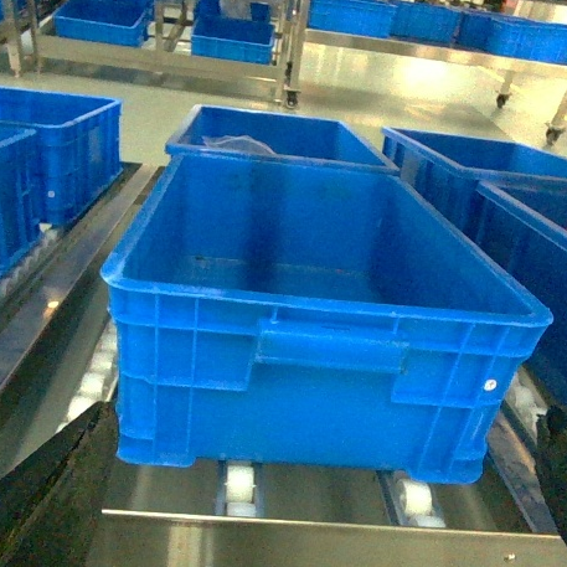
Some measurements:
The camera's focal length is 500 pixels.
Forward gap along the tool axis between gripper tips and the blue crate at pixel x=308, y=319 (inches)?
7.9 in
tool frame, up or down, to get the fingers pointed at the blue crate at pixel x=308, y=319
down
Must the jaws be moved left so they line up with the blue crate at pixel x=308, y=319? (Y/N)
N
